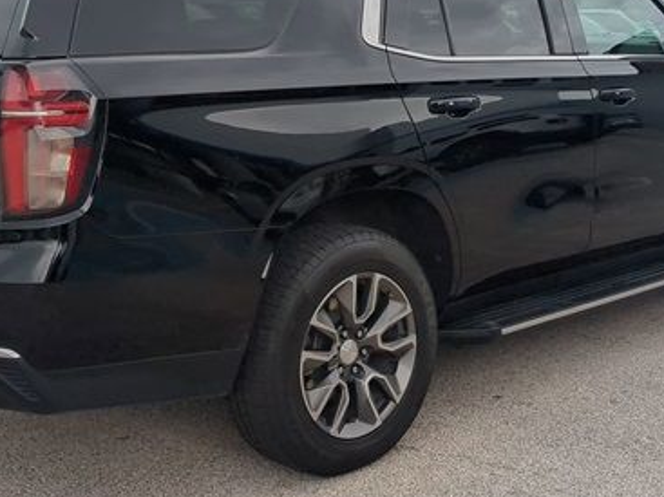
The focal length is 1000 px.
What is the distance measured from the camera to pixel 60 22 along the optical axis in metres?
2.74

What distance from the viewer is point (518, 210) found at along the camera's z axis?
3.85 meters

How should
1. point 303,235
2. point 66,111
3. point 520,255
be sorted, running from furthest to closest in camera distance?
point 520,255
point 303,235
point 66,111

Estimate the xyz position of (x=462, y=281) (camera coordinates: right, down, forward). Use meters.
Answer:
(0.49, 0.12, 3.77)

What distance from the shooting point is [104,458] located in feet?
11.6

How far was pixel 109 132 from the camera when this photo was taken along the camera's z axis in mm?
2723

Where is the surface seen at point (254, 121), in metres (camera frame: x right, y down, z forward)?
(-0.23, -0.38, 2.99)

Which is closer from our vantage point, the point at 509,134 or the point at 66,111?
the point at 66,111

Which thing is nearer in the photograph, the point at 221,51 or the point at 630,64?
the point at 221,51

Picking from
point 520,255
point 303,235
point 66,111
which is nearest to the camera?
point 66,111

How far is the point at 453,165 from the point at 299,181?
71cm

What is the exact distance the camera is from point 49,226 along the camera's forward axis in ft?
8.82

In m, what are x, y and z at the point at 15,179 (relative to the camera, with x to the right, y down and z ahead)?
(-0.85, -0.19, 2.68)

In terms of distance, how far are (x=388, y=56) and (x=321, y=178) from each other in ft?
1.82

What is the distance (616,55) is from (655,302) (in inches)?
65.9

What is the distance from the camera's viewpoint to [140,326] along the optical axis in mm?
2837

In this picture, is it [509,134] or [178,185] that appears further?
[509,134]

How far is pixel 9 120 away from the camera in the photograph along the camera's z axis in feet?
8.72

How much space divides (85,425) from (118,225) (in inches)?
52.5

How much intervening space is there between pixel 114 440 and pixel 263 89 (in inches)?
58.3

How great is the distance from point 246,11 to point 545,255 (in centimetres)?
166

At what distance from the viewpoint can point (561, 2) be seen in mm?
4176

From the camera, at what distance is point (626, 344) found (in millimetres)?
4796
